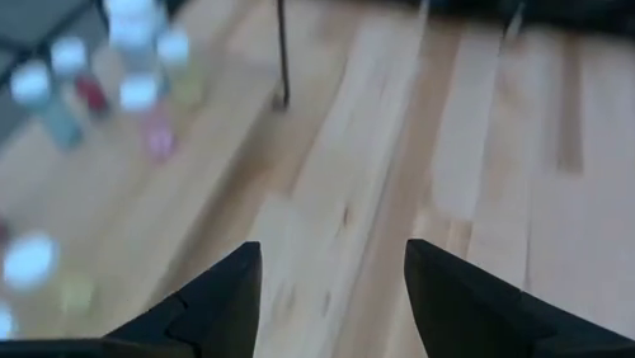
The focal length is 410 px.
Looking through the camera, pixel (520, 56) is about 47.8 centimeters away.
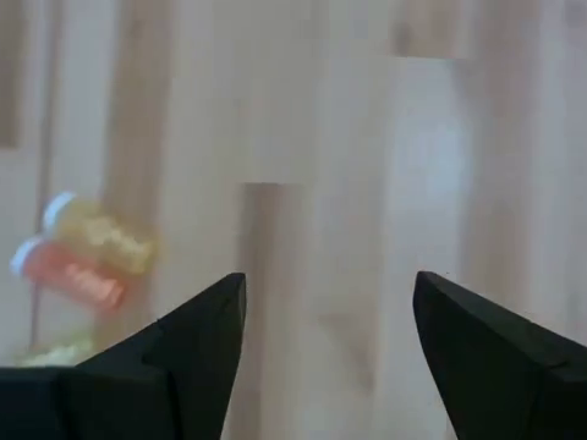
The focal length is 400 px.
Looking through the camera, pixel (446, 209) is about 23.1 centimeters away.
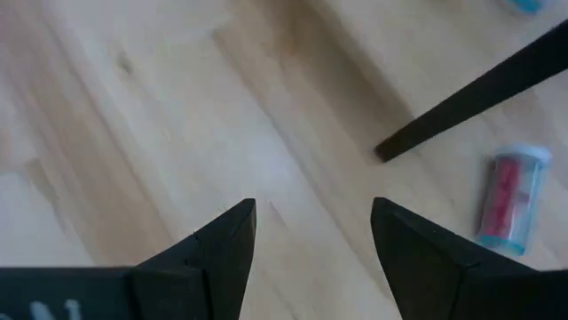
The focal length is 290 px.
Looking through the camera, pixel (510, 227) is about 16.3 centimeters away.
